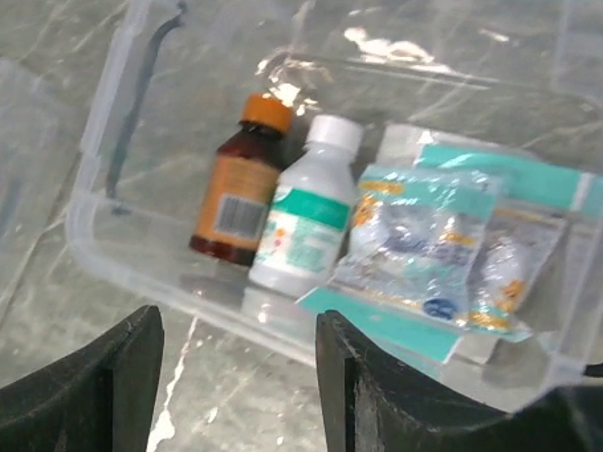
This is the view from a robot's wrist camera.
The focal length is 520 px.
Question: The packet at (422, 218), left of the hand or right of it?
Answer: right

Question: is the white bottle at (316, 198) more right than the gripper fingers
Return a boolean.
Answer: True

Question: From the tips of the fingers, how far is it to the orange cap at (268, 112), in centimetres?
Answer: 18.1

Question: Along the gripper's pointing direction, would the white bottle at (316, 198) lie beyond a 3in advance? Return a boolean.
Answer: True

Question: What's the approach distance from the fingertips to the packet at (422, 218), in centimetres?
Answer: 9.4

